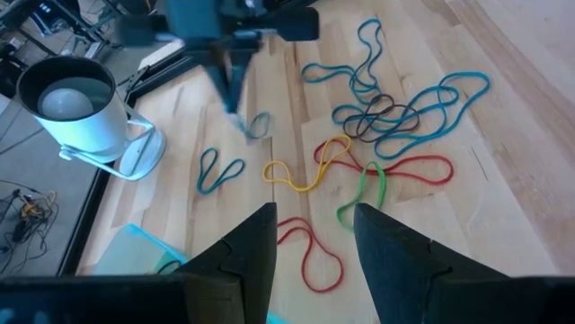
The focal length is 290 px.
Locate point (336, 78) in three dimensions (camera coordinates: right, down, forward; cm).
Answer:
(6.3, -11.7, 39.8)

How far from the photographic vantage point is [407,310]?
6.8 centimetres

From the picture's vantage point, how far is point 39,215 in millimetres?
2469

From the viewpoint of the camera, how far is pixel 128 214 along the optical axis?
46.3 cm

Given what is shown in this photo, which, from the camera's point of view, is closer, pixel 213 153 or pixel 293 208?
pixel 293 208

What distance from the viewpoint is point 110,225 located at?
0.472 meters

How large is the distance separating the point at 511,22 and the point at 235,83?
0.305m

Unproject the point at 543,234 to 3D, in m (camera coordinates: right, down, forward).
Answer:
(0.186, 0.051, 0.211)

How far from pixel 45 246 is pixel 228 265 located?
2907 millimetres

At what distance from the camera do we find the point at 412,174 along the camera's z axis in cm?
27.9

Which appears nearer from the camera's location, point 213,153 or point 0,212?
point 213,153

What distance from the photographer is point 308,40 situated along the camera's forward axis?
0.852 feet

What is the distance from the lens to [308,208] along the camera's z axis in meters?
0.315

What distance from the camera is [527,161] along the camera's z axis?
23.9cm

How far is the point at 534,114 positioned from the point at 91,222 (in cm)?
62.6

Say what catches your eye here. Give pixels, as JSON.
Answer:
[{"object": "band", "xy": [256, 126]}]

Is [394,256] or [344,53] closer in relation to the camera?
[394,256]

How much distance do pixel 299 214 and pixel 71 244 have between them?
1.312 feet
